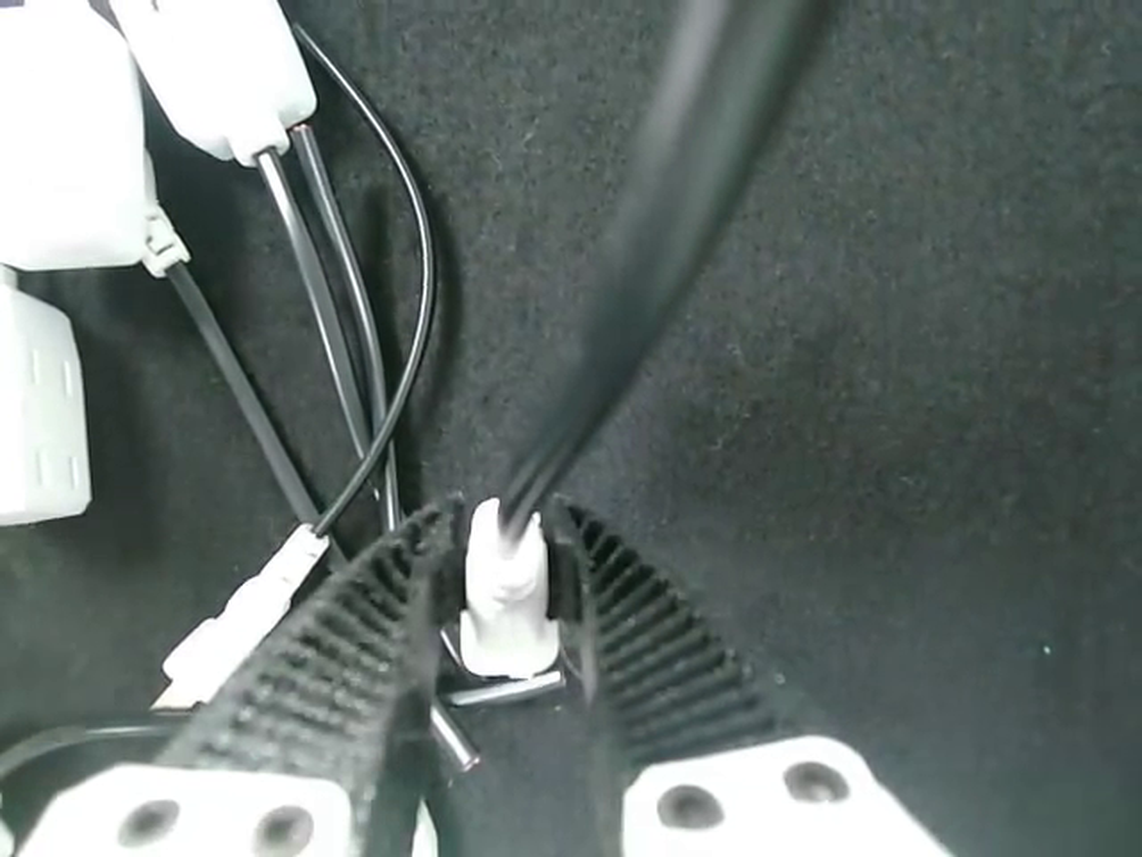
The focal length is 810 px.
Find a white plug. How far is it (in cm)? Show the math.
Pixel: (220, 61)
Edge pixels: (156, 95), (290, 33)
Size in pixels = √((290 - 156)² + (95 - 33)²) = 148 px
Actual size ≈ 3.0 cm
Depth = focal length × actual size / size in pixels = 810 × 3.0 / 148 = 16.4 cm
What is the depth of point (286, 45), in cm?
16.6
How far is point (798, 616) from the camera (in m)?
0.171
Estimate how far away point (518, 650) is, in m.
0.127
